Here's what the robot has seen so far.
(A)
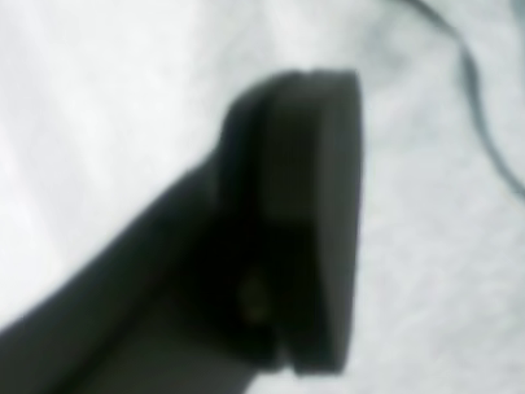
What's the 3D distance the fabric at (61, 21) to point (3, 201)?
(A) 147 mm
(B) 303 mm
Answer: A
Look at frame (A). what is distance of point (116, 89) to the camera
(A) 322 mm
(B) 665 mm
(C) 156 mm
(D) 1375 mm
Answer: A
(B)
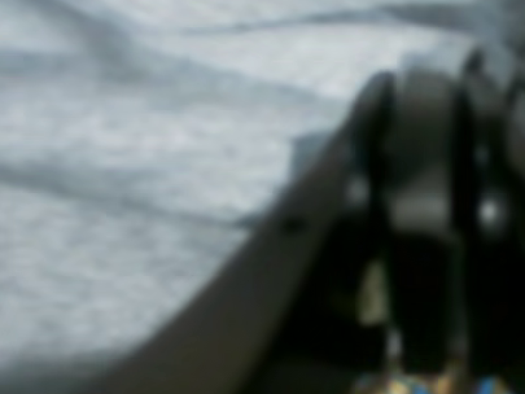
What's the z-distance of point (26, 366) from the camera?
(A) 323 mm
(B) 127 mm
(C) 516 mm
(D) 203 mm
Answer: D
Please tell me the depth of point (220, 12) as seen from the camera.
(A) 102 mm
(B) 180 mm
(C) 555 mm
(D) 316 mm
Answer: B
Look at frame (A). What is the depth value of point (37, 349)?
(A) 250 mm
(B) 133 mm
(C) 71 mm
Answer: C
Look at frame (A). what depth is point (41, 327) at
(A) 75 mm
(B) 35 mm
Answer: A
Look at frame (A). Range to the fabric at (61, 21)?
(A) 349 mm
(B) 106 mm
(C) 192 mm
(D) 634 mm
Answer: A
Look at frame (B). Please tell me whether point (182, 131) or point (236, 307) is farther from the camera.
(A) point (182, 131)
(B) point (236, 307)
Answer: A
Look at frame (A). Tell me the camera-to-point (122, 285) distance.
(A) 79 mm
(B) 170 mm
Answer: A
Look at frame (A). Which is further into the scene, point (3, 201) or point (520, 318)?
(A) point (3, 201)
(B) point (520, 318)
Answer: A
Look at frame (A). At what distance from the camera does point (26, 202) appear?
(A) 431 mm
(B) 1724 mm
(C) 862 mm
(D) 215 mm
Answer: A
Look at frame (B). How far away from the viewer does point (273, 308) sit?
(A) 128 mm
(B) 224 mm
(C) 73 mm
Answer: C
